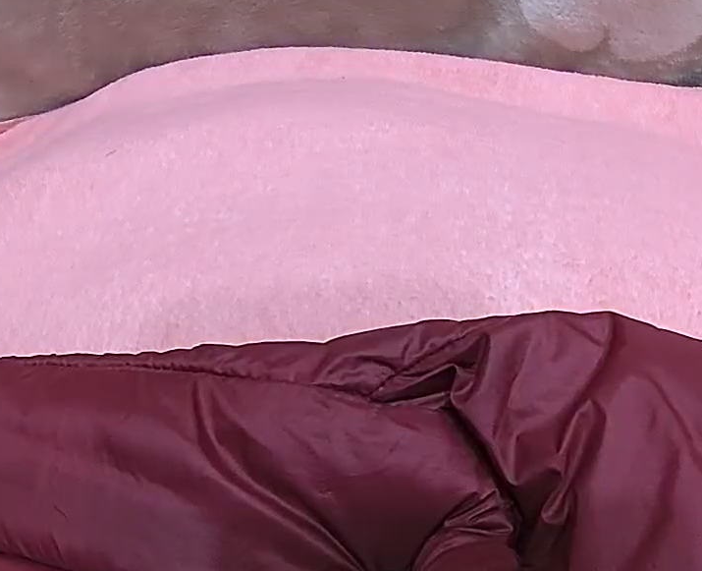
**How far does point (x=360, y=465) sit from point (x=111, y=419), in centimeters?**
6 cm

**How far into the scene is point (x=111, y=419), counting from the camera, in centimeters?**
13 cm

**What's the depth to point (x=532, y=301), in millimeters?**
157 mm

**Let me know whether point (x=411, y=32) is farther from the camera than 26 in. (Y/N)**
N

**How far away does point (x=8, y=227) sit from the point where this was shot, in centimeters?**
24 cm

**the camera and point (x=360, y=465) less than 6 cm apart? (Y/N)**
N

